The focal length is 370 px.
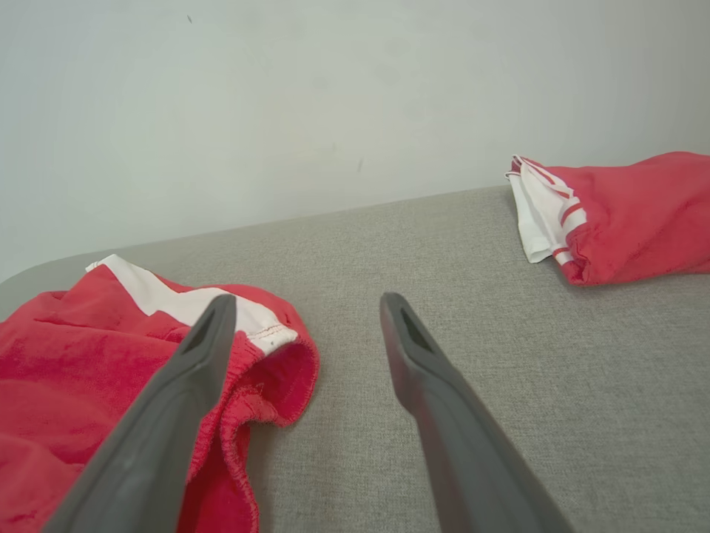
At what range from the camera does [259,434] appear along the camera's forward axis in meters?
0.187

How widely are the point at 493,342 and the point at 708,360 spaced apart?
94mm

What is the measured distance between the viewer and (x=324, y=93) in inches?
18.65

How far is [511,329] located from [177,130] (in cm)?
52.4

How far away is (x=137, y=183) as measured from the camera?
1.876ft

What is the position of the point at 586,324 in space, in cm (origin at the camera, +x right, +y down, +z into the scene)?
(12.5, 3.1, 20.6)

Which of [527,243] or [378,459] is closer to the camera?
[378,459]

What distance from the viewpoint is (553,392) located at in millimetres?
179

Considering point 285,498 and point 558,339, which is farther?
point 558,339

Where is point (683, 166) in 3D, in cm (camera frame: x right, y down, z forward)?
(23.2, -7.0, 26.9)

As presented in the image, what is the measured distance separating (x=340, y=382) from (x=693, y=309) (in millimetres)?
192

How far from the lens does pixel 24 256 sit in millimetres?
696

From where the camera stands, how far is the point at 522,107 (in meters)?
0.464

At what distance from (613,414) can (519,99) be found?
0.407 meters

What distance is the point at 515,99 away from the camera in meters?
0.459

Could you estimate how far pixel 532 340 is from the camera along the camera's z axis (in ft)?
0.670

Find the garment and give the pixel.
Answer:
(18, 377)

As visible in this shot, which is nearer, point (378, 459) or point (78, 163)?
point (378, 459)
